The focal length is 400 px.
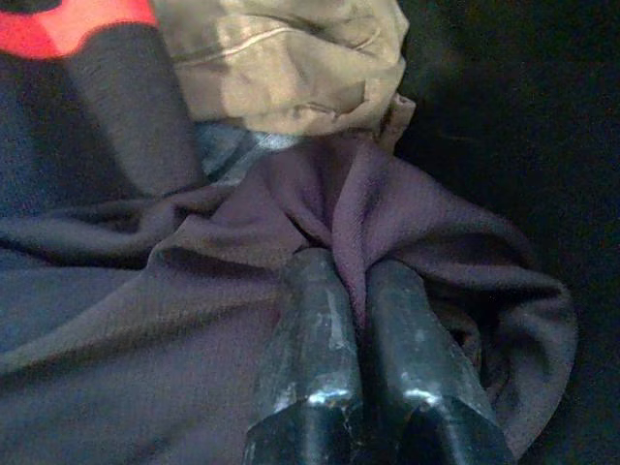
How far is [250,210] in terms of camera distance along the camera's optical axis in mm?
99

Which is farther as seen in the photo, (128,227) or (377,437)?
(128,227)

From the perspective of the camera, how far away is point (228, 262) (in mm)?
93

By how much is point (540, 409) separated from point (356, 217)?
62mm

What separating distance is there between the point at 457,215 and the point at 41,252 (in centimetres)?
10.5

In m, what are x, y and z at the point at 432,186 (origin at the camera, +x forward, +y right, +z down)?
(0.099, 0.030, -0.011)

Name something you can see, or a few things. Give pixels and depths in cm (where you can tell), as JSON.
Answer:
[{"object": "dark purple garment", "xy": [195, 319], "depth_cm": 9.0}, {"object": "tan cloth", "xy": [290, 58]}]

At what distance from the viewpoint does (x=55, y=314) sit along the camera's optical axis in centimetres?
9.2

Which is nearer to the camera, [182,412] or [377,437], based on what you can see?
[377,437]

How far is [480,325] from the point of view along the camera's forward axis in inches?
4.01

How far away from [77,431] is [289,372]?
0.197 feet

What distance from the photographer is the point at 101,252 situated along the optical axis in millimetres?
101

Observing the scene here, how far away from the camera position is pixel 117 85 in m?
0.11

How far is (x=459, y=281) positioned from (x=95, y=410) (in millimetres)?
87

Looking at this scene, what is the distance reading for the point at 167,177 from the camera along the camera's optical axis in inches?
4.53

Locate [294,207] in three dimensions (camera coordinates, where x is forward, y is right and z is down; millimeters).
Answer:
(96, -4, -6)

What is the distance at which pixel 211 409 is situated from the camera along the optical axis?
3.44 inches
